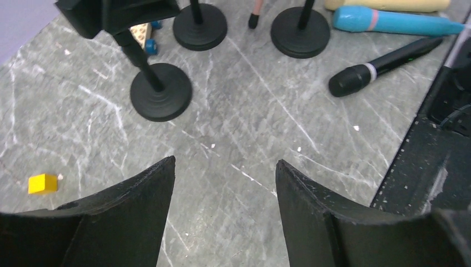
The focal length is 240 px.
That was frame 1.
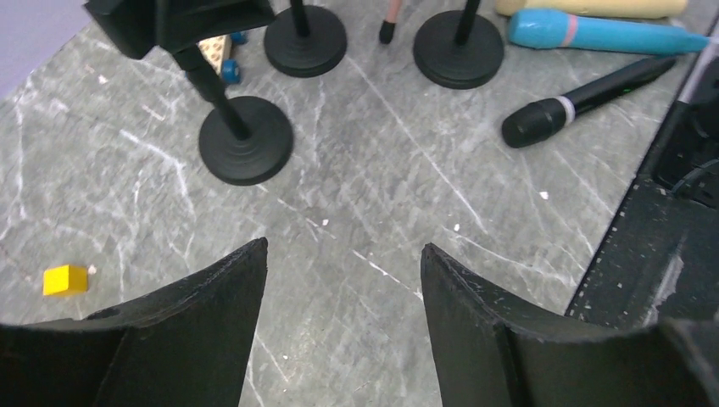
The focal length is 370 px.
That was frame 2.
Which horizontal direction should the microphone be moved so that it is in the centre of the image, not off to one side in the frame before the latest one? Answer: Left.
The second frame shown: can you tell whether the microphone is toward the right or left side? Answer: Right.
